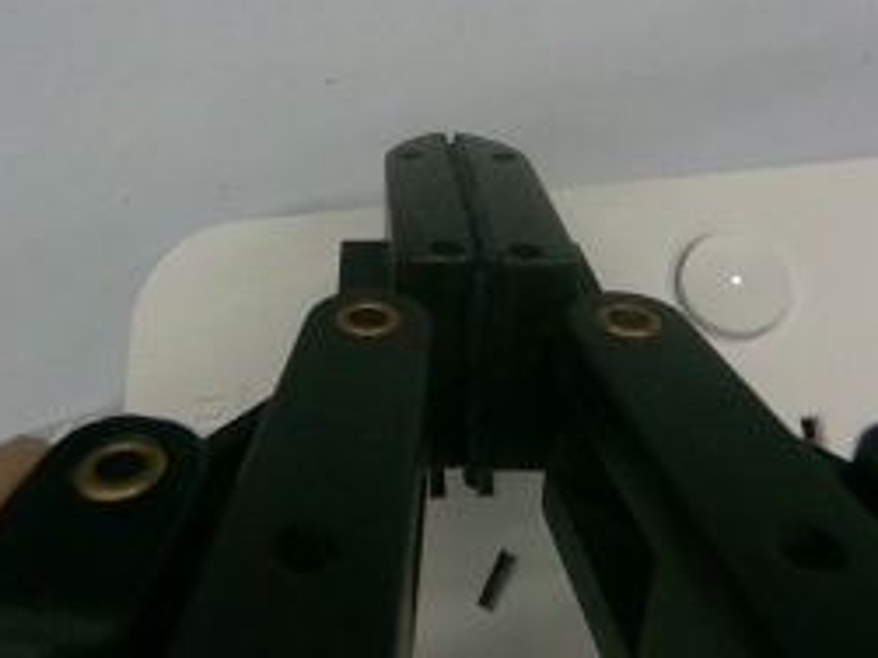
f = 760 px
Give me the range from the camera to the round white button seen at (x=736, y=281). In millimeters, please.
Approximately 109 millimeters.
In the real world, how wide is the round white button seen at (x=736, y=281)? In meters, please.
Approximately 0.016 meters.
